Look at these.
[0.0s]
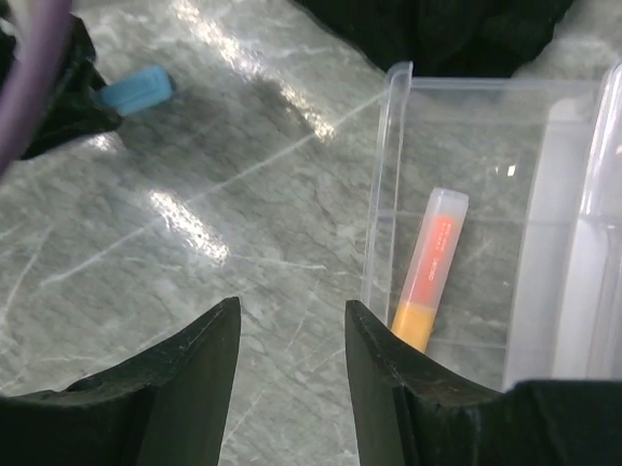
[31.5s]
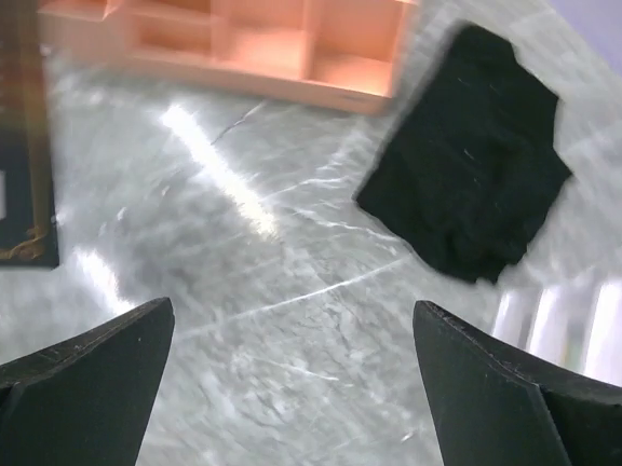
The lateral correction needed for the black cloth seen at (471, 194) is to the right.
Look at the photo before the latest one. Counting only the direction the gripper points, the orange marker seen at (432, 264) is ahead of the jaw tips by 0.083m.
